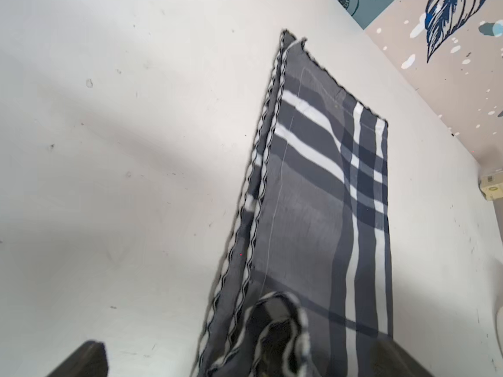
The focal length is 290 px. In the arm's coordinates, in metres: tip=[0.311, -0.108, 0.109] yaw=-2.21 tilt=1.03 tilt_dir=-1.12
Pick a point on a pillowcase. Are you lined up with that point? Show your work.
Pillowcase: pixel (320, 202)
Spot straight below the gripper: (140, 336)
Offset right in the picture: about 0.167 m
Offset up in the picture: about 0.108 m
Picture right, in the arm's axes = (cos(yaw), sin(yaw)) = (cos(-2.21), sin(-2.21)) = (-0.597, -0.803)
Picture up, in the arm's axes = (-sin(yaw), cos(yaw)) = (0.803, -0.597)
Move = offset right * picture right + offset up * picture up = 0.167 * (-0.597, -0.803) + 0.108 * (0.803, -0.597) = (-0.013, -0.199) m
New position = tip + move = (0.311, -0.108) + (-0.013, -0.199) = (0.298, -0.307) m
Distance to move = sqrt((-0.013)^2 + (-0.199)^2) = 0.199 m
Lined up (within 0.02 m)? 0.199 >= 0.02, so no
